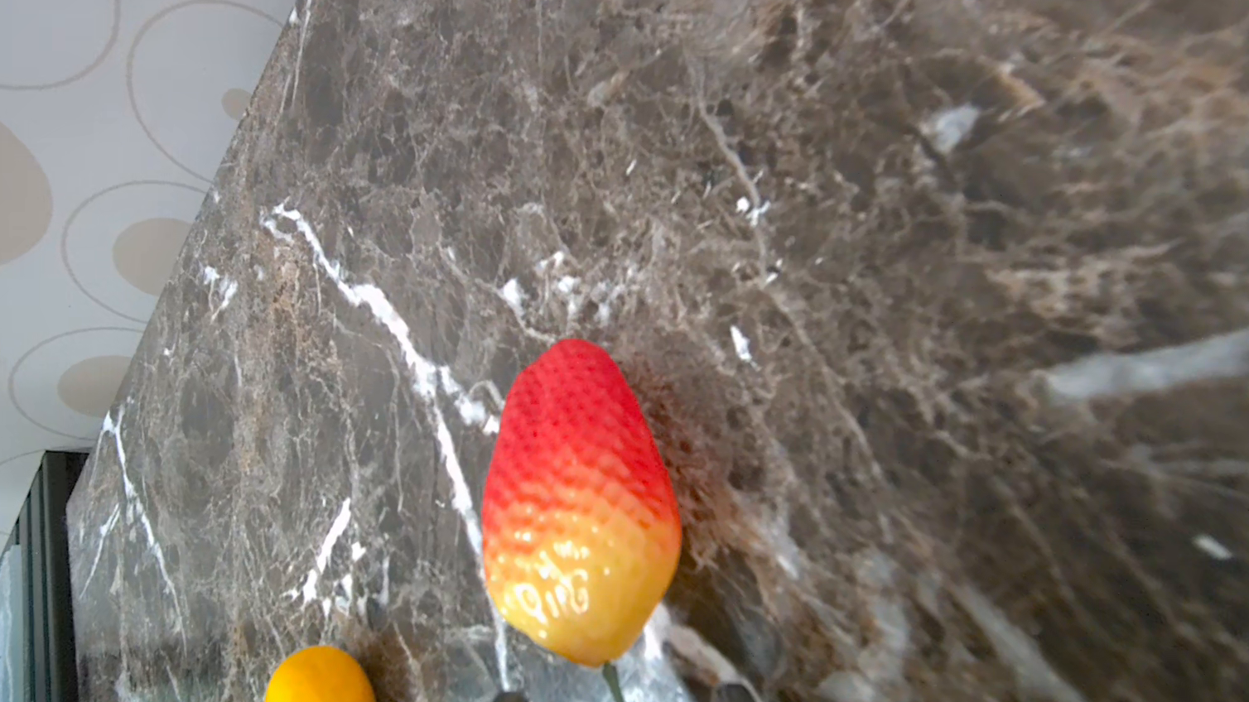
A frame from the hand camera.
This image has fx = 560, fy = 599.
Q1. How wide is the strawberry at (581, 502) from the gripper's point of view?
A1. Probably around 37 millimetres.

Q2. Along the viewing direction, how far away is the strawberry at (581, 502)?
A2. Maybe 95 millimetres.

